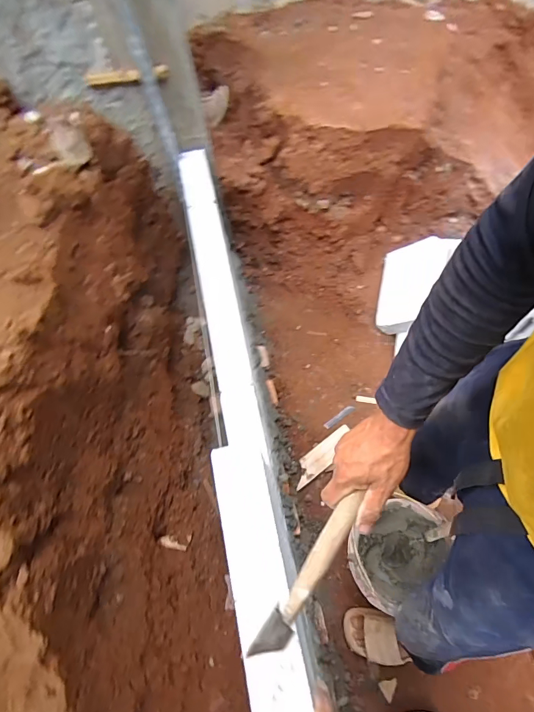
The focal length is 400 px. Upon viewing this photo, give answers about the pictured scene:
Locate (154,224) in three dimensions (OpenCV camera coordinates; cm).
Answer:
(-35.9, -41.2, 143.4)

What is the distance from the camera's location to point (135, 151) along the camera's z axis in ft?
4.38

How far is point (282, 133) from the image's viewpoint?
1.43m

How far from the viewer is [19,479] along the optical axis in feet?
2.31

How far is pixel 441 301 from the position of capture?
38.7cm

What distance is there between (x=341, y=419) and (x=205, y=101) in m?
1.62

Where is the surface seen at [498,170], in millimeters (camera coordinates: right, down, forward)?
(876, -671, 1524)

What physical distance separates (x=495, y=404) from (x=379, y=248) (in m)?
1.24

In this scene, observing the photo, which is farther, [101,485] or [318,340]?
[318,340]

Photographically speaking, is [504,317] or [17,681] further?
[17,681]

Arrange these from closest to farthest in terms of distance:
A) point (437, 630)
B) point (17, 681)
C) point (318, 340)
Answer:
point (437, 630), point (17, 681), point (318, 340)

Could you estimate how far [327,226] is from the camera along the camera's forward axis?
4.838 feet

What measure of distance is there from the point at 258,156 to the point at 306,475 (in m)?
1.09

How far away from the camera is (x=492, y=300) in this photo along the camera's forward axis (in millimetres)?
358

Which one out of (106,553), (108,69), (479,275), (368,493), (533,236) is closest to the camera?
(533,236)

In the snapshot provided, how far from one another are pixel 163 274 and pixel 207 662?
1181 mm

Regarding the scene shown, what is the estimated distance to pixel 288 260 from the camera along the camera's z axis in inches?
62.57

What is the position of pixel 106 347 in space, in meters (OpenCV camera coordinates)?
(-0.351, -0.006, 0.936)

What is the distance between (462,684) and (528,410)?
107.0 cm

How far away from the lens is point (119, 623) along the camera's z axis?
0.83m

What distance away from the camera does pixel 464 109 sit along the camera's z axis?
1.70 metres

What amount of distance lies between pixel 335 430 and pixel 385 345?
39.4 cm
